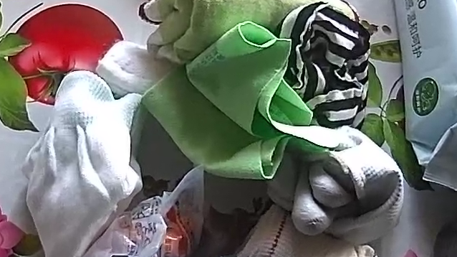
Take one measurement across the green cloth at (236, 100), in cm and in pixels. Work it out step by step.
Actual span ~ 5.8 cm
Edges: (202, 53), (281, 161)
Apparent span = sqrt((281 - 202)**2 + (161 - 53)**2) = 134 px
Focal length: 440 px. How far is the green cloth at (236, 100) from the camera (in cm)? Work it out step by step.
Depth = focal length * actual span / apparent span = 440 * 5.8 / 134 = 19.0 cm
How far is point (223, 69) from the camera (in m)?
0.189
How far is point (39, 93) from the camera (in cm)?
24.0
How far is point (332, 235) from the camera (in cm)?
19.8
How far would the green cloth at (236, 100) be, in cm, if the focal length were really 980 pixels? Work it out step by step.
Depth = focal length * actual span / apparent span = 980 * 5.8 / 134 = 42.4 cm
